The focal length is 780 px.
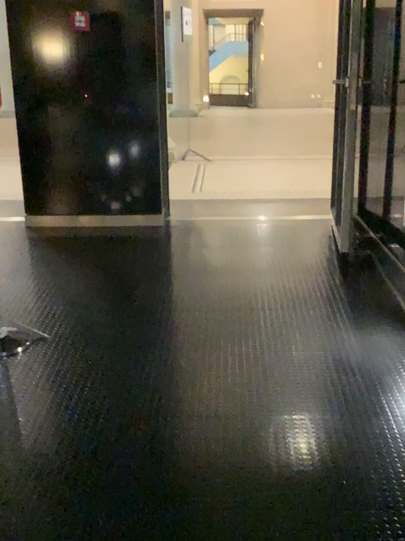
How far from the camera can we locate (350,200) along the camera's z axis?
4872mm

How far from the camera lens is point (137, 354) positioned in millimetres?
3761

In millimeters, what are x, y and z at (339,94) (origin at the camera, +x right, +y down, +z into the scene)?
(834, -1068, 4815)

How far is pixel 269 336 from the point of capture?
395 cm

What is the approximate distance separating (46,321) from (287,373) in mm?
1426

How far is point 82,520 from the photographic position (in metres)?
2.48

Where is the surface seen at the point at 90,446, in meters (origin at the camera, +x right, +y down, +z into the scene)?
(-0.42, 0.66, 2.91)

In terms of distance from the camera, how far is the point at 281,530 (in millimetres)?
2399

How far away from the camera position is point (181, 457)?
2.81m

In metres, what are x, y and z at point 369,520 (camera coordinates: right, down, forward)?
(0.53, 0.80, 2.44)

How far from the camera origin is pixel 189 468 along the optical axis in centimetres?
273

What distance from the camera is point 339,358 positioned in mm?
3630

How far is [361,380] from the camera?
11.1 feet
